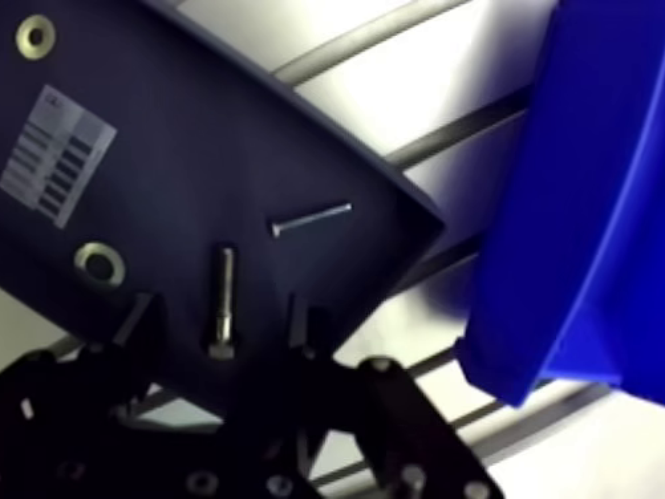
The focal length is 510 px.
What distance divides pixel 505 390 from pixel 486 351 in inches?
0.94

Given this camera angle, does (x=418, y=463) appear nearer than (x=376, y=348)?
Yes

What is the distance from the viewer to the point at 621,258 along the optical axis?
8.84 inches

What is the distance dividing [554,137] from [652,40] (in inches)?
2.23

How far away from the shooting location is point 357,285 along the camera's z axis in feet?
0.678

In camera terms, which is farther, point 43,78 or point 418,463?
point 43,78

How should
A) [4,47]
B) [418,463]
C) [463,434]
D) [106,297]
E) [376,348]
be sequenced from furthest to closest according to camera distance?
[463,434], [376,348], [106,297], [4,47], [418,463]

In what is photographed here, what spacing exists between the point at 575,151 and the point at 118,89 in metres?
0.162

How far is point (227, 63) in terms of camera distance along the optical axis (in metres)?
0.171

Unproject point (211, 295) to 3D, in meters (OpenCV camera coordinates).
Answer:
(-0.050, 0.019, 0.206)

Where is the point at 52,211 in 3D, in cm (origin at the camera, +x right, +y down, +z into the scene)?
(-11.5, -1.6, 18.7)

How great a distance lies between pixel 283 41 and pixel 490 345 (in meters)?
0.139

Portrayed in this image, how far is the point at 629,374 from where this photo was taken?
0.699 ft

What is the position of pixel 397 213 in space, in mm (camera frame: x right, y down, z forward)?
(25, -14, 197)

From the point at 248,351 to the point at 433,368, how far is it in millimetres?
93

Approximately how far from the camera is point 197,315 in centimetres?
21.2

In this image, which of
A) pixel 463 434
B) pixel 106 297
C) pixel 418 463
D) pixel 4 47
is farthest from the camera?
pixel 463 434

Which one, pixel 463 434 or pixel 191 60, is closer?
pixel 191 60

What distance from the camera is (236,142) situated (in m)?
0.183

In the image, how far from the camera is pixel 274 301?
212mm

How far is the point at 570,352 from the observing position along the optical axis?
0.216m

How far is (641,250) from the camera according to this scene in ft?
0.716
